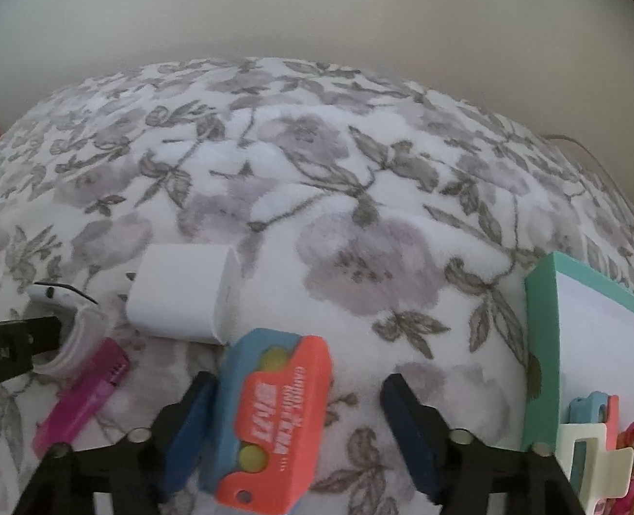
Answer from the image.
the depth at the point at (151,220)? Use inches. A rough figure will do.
The point at (151,220) sits about 6 inches away.

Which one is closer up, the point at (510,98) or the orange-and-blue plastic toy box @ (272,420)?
Closer: the orange-and-blue plastic toy box @ (272,420)

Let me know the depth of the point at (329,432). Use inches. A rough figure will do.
Looks like 4 inches.

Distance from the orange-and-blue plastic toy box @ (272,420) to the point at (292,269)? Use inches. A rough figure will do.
Looks like 3 inches.

